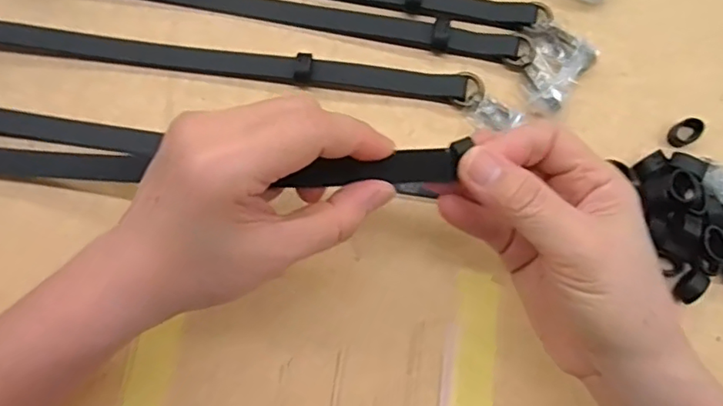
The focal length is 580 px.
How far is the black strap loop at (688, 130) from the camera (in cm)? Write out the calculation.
Edges: (666, 142), (704, 122)
True size ≈ 2.6 cm
Size in pixels = √((704 − 666)² + (142 − 122)²) = 43 px
Distance = focal length × true size / size in pixels = 580 × 2.6 / 43 = 35.1 cm
